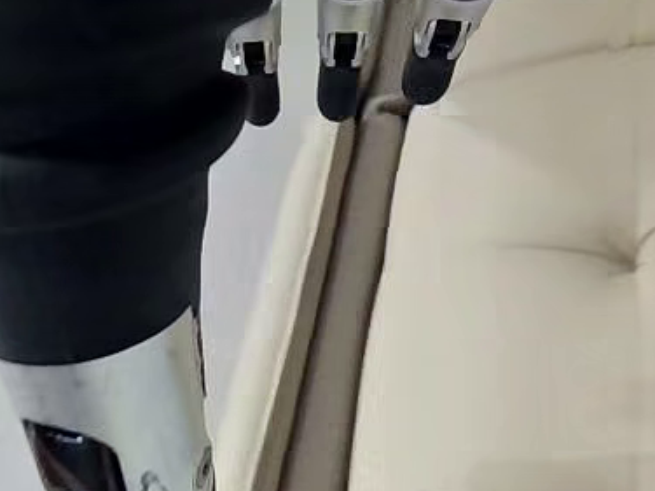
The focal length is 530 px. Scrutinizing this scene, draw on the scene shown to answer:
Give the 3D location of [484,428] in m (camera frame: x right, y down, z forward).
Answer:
(0.105, 0.124, 0.382)

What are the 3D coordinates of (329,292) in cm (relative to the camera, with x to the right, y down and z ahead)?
(0.1, 4.6, 52.4)

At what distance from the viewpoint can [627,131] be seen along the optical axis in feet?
1.50

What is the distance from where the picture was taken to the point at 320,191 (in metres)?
0.58

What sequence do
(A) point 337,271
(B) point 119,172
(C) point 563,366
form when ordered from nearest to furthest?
1. (B) point 119,172
2. (C) point 563,366
3. (A) point 337,271

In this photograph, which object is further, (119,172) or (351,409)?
(351,409)

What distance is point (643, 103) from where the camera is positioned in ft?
1.52

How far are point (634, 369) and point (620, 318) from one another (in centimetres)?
3.6

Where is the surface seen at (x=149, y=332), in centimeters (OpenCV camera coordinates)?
(-2.2, 1.1, 6.2)

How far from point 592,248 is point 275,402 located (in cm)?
28.0

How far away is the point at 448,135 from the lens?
52.9cm

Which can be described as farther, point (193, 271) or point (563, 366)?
point (563, 366)

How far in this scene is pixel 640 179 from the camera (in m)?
0.43

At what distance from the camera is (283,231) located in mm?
552

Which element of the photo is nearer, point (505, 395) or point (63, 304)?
point (63, 304)

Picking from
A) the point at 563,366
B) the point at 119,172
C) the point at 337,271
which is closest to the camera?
the point at 119,172

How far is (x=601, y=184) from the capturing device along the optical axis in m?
0.44

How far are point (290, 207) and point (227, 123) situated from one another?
51.2cm

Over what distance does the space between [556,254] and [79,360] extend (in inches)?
16.56

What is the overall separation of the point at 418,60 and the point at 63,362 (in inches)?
5.46

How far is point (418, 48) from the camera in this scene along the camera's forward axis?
15.9 cm

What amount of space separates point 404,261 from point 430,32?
346 millimetres

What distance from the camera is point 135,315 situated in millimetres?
60
